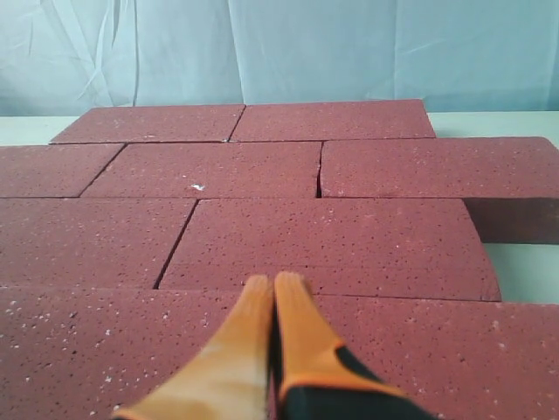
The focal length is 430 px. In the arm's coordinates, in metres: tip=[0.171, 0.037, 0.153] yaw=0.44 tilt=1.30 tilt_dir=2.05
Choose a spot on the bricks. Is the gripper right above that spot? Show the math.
Bricks: pixel (332, 231)
Going straight down, the gripper lands: below the picture
Offset right in the picture ~ 0.032 m
Offset up in the picture ~ 0.185 m
Picture right, in the arm's axes = (cos(yaw), sin(yaw)) = (cos(0.44), sin(0.44)) = (0.905, 0.426)
Picture up, in the arm's axes = (-sin(yaw), cos(yaw)) = (-0.426, 0.905)
Move = offset right * picture right + offset up * picture up = 0.032 * (0.905, 0.426) + 0.185 * (-0.426, 0.905) = (-0.050, 0.181) m
Goal = tip + move = (0.171, 0.037) + (-0.050, 0.181) = (0.121, 0.218) m
Length of the move = sqrt((-0.050)**2 + 0.181**2) = 0.188 m
Lined up (within 0.02 m)? 0.188 >= 0.02, so no
